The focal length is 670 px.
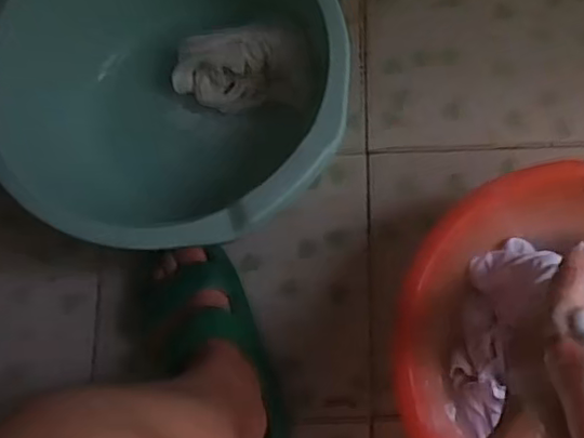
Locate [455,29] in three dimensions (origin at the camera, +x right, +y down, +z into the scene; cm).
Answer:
(20.0, -22.9, 79.2)

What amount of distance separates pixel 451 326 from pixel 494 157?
0.715 ft

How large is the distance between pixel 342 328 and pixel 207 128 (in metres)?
0.289

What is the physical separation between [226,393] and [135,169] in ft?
1.047

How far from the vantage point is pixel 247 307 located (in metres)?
0.734

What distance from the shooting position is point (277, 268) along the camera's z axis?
75.9 centimetres

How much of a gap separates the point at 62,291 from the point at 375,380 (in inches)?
14.38

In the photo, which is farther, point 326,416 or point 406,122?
point 406,122

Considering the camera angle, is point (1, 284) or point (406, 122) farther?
point (1, 284)

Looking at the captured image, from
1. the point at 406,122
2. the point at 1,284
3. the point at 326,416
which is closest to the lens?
the point at 326,416

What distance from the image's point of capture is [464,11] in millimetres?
797

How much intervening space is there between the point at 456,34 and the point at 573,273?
0.483 metres

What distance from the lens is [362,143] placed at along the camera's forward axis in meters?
0.787

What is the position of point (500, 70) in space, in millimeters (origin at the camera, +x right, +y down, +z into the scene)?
(247, -175, 763)

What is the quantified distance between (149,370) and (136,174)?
0.219 m

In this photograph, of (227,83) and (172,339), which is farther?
(227,83)

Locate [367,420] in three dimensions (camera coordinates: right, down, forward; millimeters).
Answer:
(81, 213, 693)

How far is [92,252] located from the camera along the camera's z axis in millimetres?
813

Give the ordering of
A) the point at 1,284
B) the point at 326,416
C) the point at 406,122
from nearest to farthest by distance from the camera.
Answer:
1. the point at 326,416
2. the point at 406,122
3. the point at 1,284

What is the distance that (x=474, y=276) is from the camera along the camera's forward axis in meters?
0.665

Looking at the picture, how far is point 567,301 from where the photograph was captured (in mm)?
366

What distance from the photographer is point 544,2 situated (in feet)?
2.569

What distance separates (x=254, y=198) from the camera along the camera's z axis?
2.063ft
